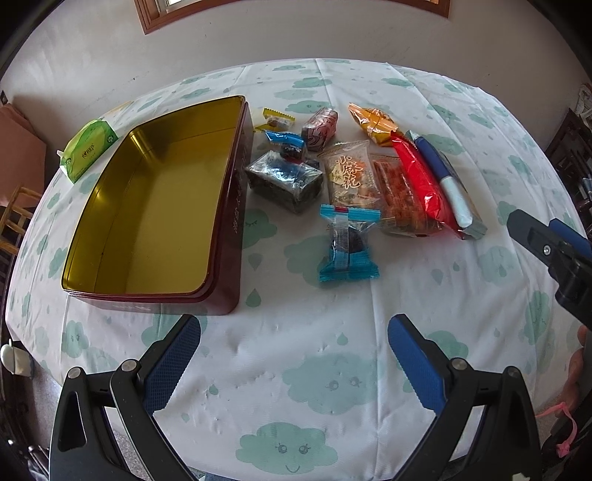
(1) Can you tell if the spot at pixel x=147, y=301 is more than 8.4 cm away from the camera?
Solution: yes
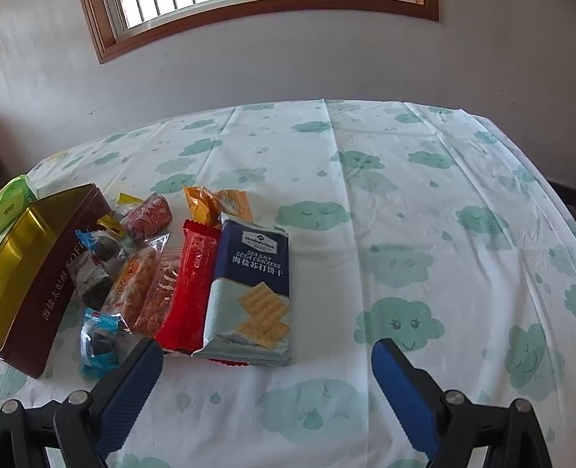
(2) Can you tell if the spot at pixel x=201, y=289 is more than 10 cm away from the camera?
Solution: yes
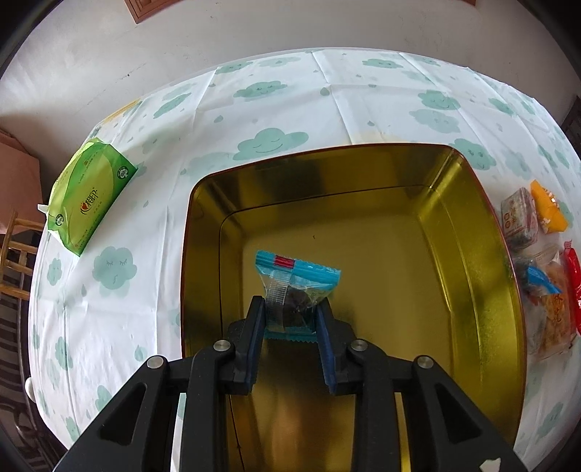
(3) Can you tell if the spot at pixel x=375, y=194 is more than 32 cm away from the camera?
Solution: no
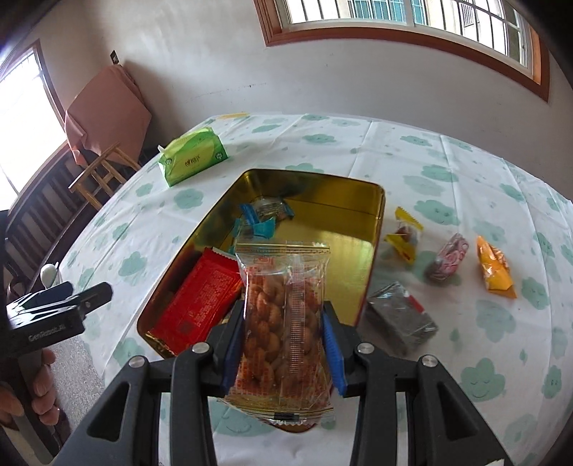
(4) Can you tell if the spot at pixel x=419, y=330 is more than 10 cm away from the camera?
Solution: yes
